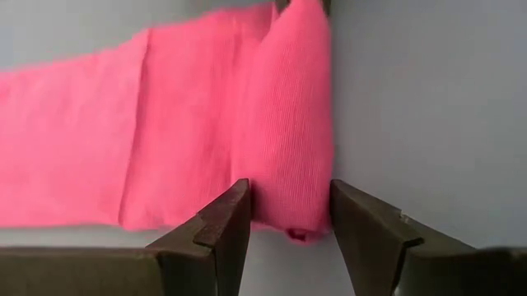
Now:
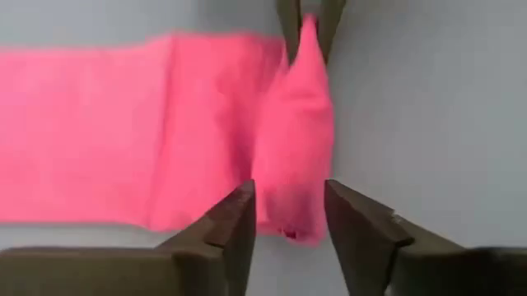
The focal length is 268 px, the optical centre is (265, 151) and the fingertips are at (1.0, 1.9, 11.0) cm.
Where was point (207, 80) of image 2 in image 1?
[183, 70]
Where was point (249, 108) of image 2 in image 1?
[230, 95]
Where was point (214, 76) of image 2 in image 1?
[190, 64]
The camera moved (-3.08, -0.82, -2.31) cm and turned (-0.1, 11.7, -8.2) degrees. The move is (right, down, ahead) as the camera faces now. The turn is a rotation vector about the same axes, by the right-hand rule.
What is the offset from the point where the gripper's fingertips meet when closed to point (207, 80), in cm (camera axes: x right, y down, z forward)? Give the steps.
In image 1: (183, 70)
Lens distortion: small
Corrected for the turn = (183, 70) rotated by (0.1, -11.7, 8.2) degrees = (132, 47)
Parallax in x = 132 - 207 = -75 px
Pixels from centre = 132 - 265 = -133 px
Depth = (focal length · move right - pixels from centre · move ahead) / parallax = (268 · (-3.08) - (-133) · (-2.31)) / (-75) = (-825.44 - 307.23) / (-75) = -1132.67 / (-75) = 15.1 cm
Right of the camera = (x - centre x) · depth / focal length = (207 - 265) · 15.1 / 268 = -3.3 cm
Down from the camera = (y - centre y) · depth / focal length = (80 - 151) · 15.1 / 268 = -4.0 cm
Offset = (right, down, depth) - fingertips = (-3.3, -4.0, 15.1) - (1.0, 1.9, 11.0) = (-4.3, -5.9, 4.1) cm
Between the fingers? no
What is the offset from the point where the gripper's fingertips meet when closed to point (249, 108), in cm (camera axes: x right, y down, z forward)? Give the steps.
In image 1: (230, 95)
Lens distortion: small
Corrected for the turn = (230, 95) rotated by (0.1, -11.7, 8.2) degrees = (181, 83)
Parallax in x = 181 - 249 = -68 px
Pixels from centre = 181 - 265 = -84 px
Depth = (focal length · move right - pixels from centre · move ahead) / parallax = (268 · (-3.08) - (-84) · (-2.31)) / (-68) = (-825.44 - 194.04) / (-68) = -1019.48 / (-68) = 15.0 cm
Right of the camera = (x - centre x) · depth / focal length = (249 - 265) · 15.0 / 268 = -0.9 cm
Down from the camera = (y - centre y) · depth / focal length = (108 - 151) · 15.0 / 268 = -2.4 cm
Offset = (right, down, depth) - fingertips = (-0.9, -2.4, 15.0) - (1.0, 1.9, 11.0) = (-1.9, -4.3, 4.0) cm
Between the fingers? no
